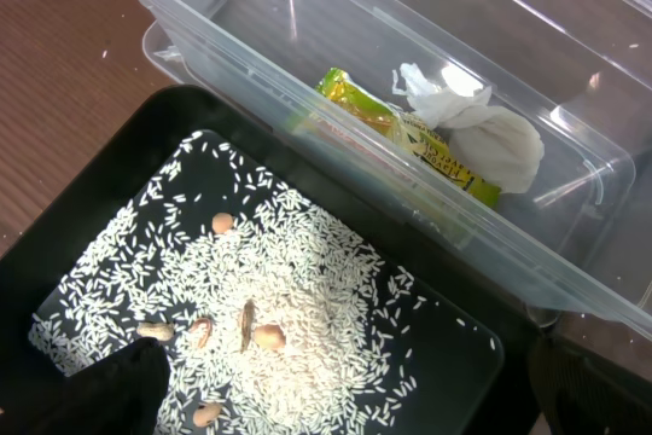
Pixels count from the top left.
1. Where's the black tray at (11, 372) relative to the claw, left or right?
left
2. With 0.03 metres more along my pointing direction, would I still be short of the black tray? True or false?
true
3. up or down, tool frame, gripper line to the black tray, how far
down 0.095 metres
